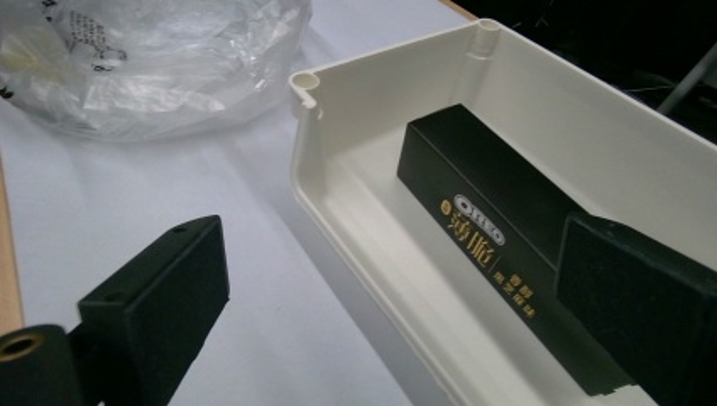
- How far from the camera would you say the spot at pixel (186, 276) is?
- 2.9 inches
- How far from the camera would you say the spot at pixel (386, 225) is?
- 10.3 inches
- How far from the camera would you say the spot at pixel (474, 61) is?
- 12.4 inches
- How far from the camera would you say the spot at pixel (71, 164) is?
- 10.6 inches
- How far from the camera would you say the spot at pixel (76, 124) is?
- 10.4 inches
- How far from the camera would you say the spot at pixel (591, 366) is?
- 7.6 inches
